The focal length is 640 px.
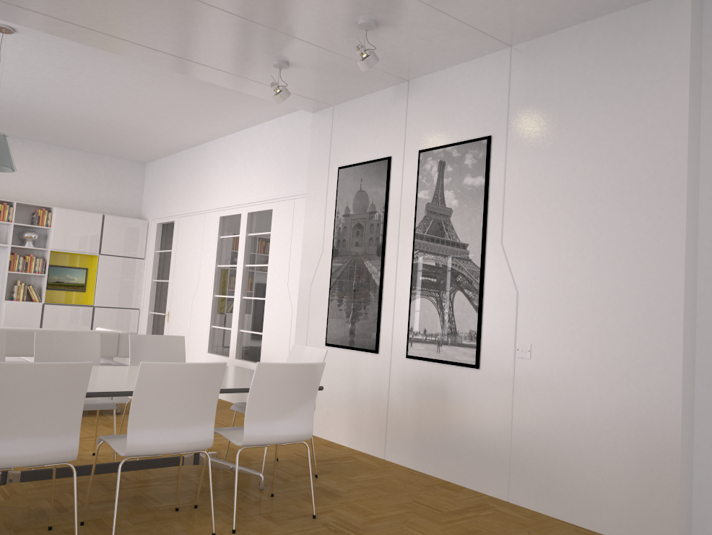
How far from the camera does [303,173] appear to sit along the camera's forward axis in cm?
719

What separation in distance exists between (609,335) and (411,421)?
189cm

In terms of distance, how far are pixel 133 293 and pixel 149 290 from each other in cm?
38

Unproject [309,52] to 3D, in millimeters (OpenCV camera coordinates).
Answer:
(-383, -1766, 5216)

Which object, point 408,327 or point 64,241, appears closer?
point 408,327

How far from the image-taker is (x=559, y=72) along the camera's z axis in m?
4.49

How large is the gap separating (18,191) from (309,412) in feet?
26.0

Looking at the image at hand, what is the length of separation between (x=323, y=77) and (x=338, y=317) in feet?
7.35

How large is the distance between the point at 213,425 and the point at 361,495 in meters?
1.40

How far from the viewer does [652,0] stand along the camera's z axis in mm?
4003

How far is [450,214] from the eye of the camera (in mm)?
5145

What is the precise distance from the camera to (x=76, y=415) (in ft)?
9.94

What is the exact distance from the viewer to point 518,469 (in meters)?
4.46

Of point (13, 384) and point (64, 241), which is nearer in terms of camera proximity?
point (13, 384)

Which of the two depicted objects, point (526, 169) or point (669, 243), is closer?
point (669, 243)

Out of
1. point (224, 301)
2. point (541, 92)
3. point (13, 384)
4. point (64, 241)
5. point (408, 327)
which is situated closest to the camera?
point (13, 384)

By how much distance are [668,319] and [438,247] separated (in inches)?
75.3

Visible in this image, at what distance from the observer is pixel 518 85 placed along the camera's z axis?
4762 millimetres

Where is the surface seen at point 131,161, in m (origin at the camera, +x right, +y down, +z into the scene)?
(-3.84, -1.81, 10.88)

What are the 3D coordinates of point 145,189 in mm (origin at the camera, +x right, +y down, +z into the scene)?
(-3620, -1348, 10956)

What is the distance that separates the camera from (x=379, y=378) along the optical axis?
5.65 meters

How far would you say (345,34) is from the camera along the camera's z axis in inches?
190

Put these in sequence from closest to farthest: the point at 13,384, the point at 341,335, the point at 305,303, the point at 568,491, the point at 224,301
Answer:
the point at 13,384 < the point at 568,491 < the point at 341,335 < the point at 305,303 < the point at 224,301
